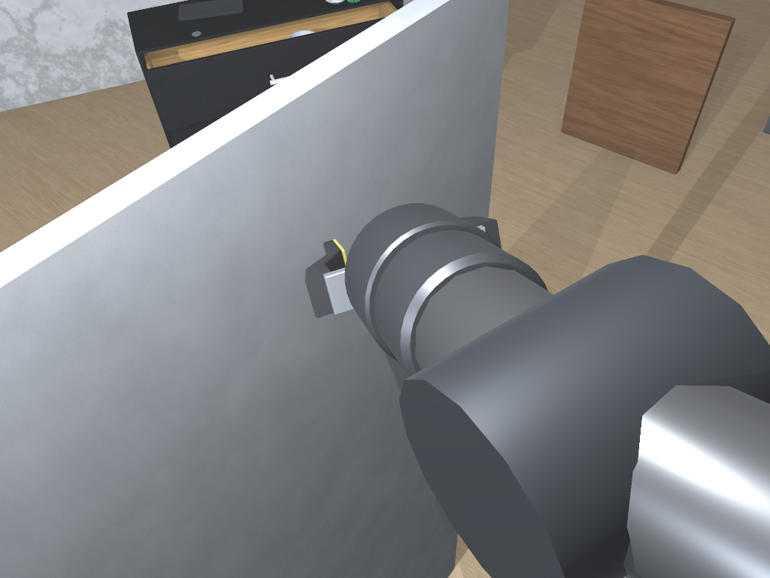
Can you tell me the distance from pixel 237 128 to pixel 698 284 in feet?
0.80

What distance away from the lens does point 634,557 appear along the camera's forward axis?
149mm

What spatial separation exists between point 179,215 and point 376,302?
0.390 feet

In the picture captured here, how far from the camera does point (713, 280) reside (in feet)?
6.46

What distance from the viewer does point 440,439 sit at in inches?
6.90

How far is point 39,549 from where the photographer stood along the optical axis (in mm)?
351

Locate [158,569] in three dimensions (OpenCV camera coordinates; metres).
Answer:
(-0.164, 0.202, 0.456)

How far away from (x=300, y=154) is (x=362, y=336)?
0.21 meters

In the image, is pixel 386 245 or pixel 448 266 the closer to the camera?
pixel 448 266

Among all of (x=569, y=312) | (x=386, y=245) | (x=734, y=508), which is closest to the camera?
(x=734, y=508)

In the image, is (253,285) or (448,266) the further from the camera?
(253,285)

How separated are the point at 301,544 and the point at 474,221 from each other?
0.45 metres

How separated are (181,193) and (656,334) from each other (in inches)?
9.36

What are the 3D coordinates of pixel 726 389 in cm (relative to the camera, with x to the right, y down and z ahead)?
(8.4, 2.5, 15.6)

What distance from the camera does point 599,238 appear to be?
211.6cm

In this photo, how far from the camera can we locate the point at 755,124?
8.201 feet

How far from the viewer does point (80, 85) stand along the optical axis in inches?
113.48

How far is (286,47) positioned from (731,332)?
4.773ft

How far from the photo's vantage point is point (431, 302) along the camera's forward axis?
23.6 cm

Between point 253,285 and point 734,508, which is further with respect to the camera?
point 253,285

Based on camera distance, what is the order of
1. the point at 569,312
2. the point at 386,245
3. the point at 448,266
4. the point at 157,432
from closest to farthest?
the point at 569,312, the point at 448,266, the point at 386,245, the point at 157,432

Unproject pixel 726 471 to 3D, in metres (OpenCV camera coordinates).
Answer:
(0.074, 0.039, 0.137)

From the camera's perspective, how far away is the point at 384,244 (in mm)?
281
